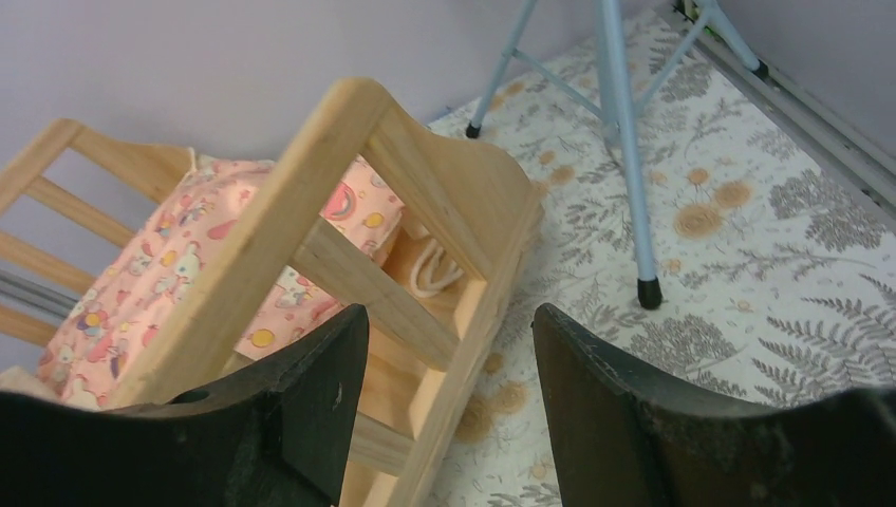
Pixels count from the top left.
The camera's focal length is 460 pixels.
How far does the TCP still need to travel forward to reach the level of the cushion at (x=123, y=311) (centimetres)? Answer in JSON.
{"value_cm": 12.0}
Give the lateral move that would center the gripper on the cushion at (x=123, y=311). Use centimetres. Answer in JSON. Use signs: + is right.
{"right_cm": -26.5}
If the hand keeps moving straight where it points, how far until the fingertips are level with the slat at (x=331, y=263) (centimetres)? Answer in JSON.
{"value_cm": 6.0}
